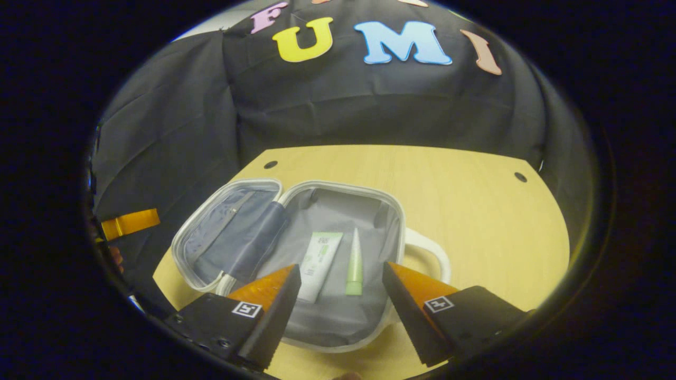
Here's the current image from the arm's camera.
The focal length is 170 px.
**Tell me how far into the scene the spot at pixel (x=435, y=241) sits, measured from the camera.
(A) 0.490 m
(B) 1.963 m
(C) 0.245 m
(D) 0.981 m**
(C)

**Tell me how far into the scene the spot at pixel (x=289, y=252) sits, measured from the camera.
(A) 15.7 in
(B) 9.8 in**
(B)

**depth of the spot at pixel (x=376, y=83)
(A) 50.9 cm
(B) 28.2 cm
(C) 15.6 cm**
(A)

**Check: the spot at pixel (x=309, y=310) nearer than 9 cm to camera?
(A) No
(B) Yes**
(A)

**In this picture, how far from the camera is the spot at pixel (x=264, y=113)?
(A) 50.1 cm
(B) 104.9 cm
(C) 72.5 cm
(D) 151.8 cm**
(C)

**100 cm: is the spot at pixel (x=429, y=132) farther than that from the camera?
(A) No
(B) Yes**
(A)

